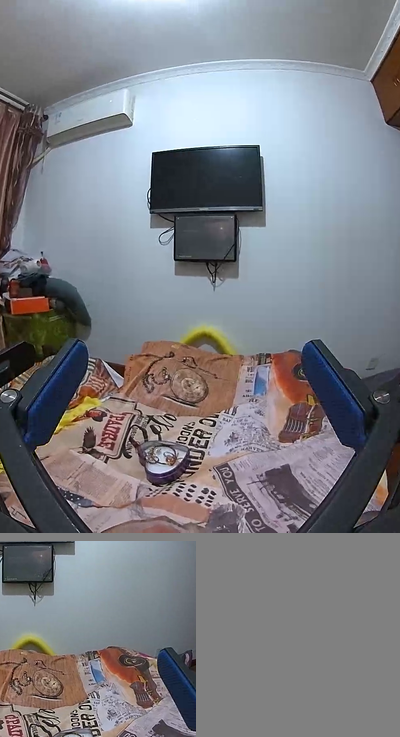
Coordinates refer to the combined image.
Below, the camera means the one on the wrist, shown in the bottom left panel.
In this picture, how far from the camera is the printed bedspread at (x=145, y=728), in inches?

around 18.7 in

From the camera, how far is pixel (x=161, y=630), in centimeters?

around 193.4 cm

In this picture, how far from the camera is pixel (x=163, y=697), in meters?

around 0.719 m

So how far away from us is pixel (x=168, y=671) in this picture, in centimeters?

around 11.2 cm

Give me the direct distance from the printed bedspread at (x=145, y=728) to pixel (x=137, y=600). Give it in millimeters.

around 1434 mm

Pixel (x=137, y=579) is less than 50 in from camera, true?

no

